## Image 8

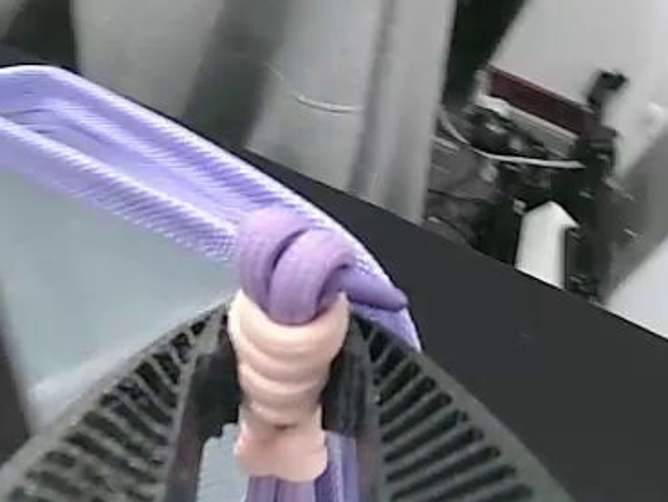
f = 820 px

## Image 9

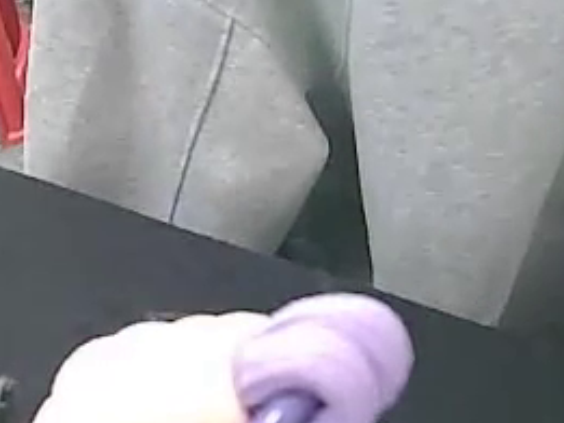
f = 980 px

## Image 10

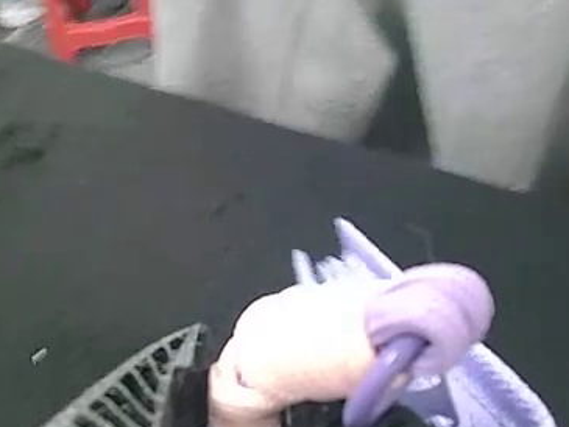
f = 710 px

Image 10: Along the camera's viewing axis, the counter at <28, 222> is 0.55 metres out.
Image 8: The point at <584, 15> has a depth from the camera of 1.73 metres.
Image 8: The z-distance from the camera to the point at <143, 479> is 0.10 metres.
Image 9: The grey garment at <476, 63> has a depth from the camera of 0.62 metres.
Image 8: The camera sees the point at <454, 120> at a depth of 1.75 metres.
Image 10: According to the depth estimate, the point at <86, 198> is 0.56 metres from the camera.
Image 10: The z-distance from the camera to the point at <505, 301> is 0.44 metres.
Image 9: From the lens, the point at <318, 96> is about 0.71 metres away.
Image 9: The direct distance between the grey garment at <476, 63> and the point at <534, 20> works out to 0.04 metres.
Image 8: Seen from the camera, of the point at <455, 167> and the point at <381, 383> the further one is the point at <455, 167>.
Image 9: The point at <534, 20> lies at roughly 0.60 metres from the camera.
